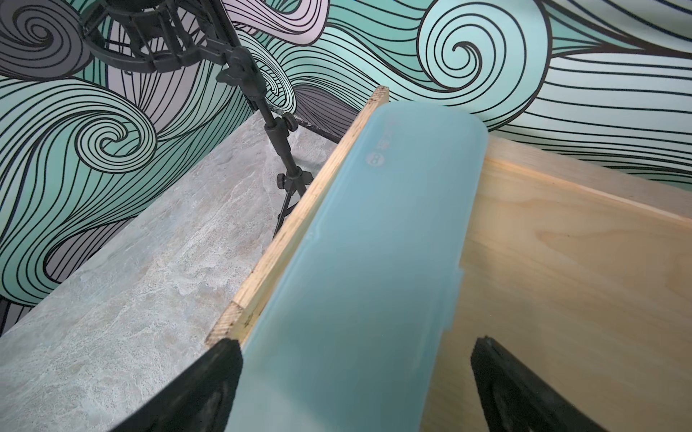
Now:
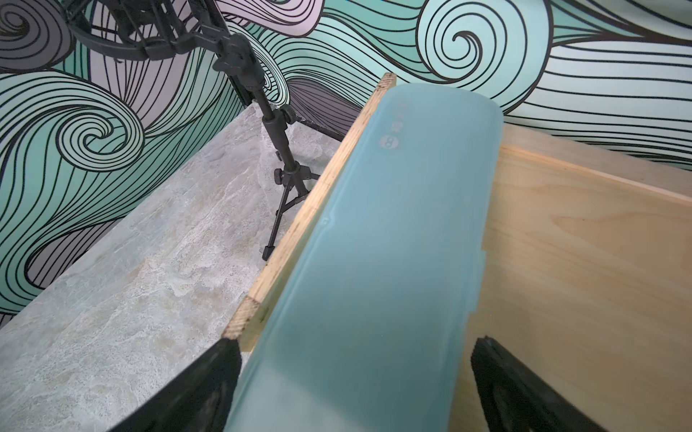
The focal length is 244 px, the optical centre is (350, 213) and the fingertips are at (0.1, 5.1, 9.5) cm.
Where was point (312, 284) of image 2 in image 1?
[299, 293]
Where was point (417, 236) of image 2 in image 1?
[402, 248]
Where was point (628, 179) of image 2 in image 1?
[616, 195]
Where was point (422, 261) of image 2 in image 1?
[405, 273]
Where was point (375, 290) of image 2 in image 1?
[358, 300]
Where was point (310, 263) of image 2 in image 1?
[297, 271]
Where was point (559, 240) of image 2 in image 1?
[541, 255]
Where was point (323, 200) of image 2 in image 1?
[310, 211]
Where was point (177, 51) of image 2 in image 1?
[183, 64]
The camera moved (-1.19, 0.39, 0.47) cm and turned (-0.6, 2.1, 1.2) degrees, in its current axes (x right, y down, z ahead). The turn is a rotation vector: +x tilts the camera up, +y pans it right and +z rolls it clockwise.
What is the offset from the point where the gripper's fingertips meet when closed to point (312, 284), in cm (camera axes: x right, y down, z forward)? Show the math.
In image 1: (299, 293)
Lens distortion: small
Without the rotation = (299, 293) rotated by (0.6, -2.1, -1.2) degrees = (291, 292)
Disparity in x = 291 - 312 = -21 px
Pixels from centre = 291 - 350 = -59 px
Depth = (focal length × move right - pixels from centre × move ahead) / disparity = (244 × (-1.19) - (-59) × 0.47) / (-21) = (-290.36 - (-27.73)) / (-21) = -262.63 / (-21) = 12.5 cm
Right of the camera ≈ -1.9 cm
Down from the camera ≈ 3.4 cm
From the fingertips = (right, down, depth) - fingertips = (-1.9, 3.4, 12.5) - (0.1, 5.1, 9.5) = (-2.0, -1.7, 3.0) cm
Would the fingertips close on that exact spot? no
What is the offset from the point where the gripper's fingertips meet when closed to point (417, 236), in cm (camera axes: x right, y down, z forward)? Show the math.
In image 1: (402, 248)
Lens distortion: small
Without the rotation = (402, 248) rotated by (0.6, -2.1, -1.2) degrees = (393, 244)
Disparity in x = 393 - 417 = -24 px
Pixels from centre = 393 - 350 = 43 px
Depth = (focal length × move right - pixels from centre × move ahead) / disparity = (244 × (-1.19) - 43 × 0.47) / (-24) = (-290.36 - 20.21) / (-24) = -310.57 / (-24) = 12.9 cm
Right of the camera = (x - centre x) × depth / focal length = (417 - 350) × 12.9 / 244 = 3.5 cm
Down from the camera = (y - centre y) × depth / focal length = (236 - 213) × 12.9 / 244 = 1.2 cm
From the fingertips = (right, down, depth) - fingertips = (3.5, 1.2, 12.9) - (0.1, 5.1, 9.5) = (3.4, -3.9, 3.4) cm
Would the fingertips close on that exact spot? no
